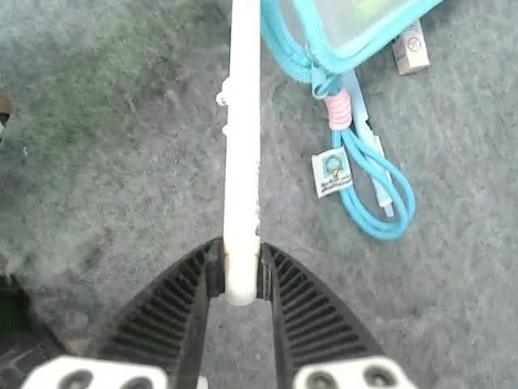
estimated depth of the white tag near (x=332, y=169)	26 centimeters
the white tag near (x=332, y=169) real width	3 centimeters
